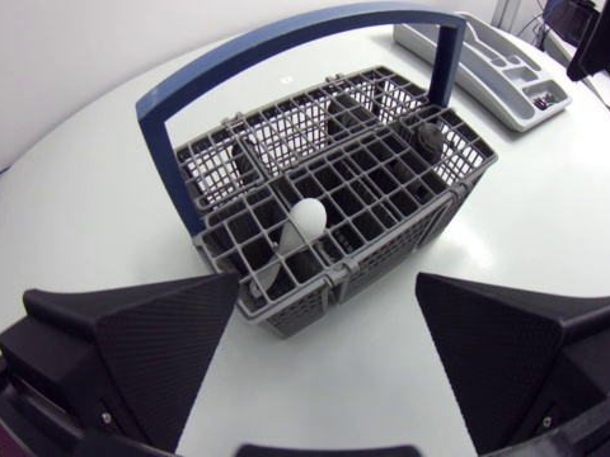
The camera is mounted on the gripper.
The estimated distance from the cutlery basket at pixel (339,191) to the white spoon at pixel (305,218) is 3.4 cm.
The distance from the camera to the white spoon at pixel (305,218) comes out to 16.2 cm.
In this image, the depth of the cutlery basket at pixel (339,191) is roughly 18.0 cm.
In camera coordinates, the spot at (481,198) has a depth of 30.2 cm.
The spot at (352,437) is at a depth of 20.0 cm.
